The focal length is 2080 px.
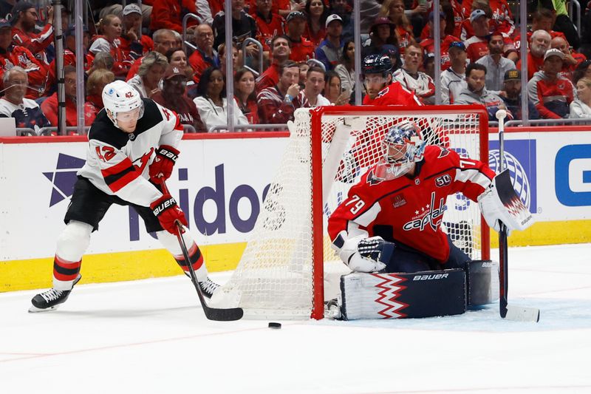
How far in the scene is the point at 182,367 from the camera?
761cm

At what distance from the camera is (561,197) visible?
1675cm

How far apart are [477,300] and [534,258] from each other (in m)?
4.70

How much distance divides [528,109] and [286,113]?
2.66 meters

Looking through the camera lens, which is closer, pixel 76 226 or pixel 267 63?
pixel 76 226

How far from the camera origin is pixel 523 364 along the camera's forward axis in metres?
7.33

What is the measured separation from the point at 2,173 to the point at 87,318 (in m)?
2.01

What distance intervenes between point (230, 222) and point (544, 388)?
7630 mm

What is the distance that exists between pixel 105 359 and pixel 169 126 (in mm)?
3037

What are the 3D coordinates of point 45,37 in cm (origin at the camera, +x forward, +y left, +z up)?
(1284, 155, 99)

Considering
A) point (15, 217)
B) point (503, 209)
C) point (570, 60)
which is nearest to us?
point (503, 209)

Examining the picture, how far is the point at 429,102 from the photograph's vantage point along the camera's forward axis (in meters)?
16.0

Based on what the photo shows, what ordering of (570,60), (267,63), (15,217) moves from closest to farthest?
(15,217)
(267,63)
(570,60)

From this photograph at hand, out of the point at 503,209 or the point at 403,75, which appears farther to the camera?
the point at 403,75

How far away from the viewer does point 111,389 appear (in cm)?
688

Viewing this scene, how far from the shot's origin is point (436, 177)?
9.77 m

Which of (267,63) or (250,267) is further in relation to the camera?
(267,63)

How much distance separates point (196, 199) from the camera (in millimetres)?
13687

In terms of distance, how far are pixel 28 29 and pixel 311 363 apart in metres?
6.03

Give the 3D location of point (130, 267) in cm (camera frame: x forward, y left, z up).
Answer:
(1320, 105, -45)

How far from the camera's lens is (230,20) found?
14367mm

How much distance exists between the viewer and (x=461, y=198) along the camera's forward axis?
41.9 ft

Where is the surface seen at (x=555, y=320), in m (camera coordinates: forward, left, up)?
(9.34, -1.17, -0.55)
